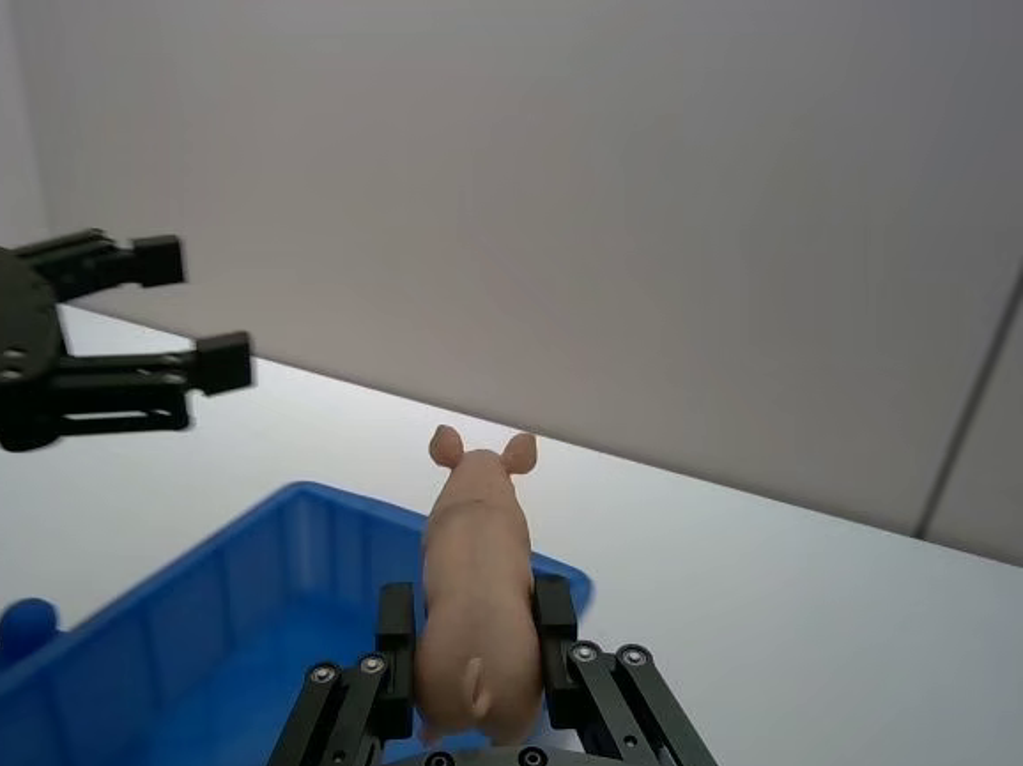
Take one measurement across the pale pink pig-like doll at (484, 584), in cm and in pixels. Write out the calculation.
Physical size ≈ 2.5 cm
Edge pixels: (423, 584), (531, 584)
Apparent size = 531 − 423 = 108 px
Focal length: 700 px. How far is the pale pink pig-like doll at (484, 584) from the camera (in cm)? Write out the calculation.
Depth = focal length × physical size ÷ apparent size = 700 × 2.5 ÷ 108 = 16.2 cm
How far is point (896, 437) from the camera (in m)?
0.499
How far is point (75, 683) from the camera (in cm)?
27.7
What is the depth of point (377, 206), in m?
0.631
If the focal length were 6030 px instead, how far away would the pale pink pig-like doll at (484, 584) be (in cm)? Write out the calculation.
Depth = focal length × physical size ÷ apparent size = 6030 × 2.5 ÷ 108 = 139.6 cm
